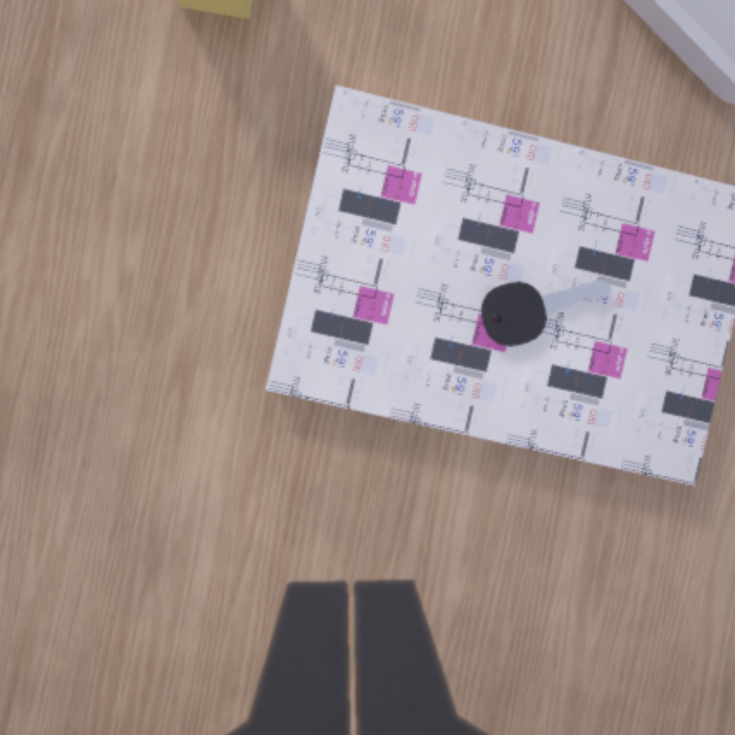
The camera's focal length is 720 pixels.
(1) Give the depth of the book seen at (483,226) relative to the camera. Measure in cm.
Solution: ~30.8cm
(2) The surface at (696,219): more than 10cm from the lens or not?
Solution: yep
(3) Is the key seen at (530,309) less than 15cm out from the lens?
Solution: nope
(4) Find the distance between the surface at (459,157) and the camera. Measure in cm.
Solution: ~30.6cm
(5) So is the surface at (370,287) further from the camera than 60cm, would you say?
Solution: nope
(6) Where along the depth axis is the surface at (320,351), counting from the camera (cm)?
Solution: ~30.7cm
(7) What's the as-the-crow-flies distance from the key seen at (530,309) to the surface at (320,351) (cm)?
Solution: ~9.1cm
